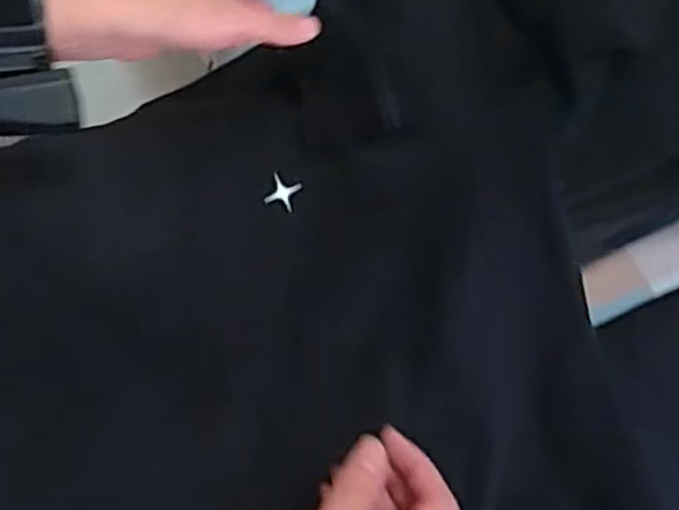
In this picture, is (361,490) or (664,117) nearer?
(361,490)

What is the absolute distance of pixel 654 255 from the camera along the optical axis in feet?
2.246

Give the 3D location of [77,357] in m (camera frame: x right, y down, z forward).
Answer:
(-0.193, 0.072, 0.541)

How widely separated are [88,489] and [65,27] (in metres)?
0.330

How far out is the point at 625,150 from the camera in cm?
50.1

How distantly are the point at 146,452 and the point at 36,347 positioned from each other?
0.109 meters

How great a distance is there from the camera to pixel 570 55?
0.496m

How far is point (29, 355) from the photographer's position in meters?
0.530

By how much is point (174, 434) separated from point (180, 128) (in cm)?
22.2

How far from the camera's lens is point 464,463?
21.37 inches

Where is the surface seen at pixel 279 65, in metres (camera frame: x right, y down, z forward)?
(-0.046, -0.143, 0.531)

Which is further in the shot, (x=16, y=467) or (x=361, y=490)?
(x=16, y=467)

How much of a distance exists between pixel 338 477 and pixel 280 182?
21.2 cm

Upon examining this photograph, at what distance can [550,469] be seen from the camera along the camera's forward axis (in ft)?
1.785

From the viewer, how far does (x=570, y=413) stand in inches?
21.83

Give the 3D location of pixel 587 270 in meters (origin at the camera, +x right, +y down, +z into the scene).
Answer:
(0.211, 0.007, 0.674)

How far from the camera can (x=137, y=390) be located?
0.550 m

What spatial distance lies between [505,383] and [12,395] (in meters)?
0.350

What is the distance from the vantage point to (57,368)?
0.537 metres

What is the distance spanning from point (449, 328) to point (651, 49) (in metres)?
0.237
